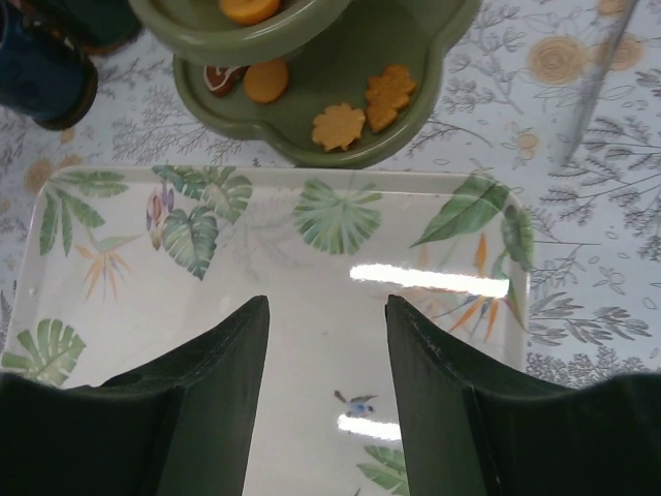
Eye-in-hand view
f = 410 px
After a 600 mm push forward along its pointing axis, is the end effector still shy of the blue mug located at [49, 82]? No.
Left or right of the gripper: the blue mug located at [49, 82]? left
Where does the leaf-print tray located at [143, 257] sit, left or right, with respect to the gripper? left
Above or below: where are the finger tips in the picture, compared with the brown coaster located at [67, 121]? Below.
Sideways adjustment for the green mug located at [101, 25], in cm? left: 22.4
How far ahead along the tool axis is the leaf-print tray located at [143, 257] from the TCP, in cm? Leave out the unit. 15.0
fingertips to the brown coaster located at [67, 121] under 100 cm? Yes.
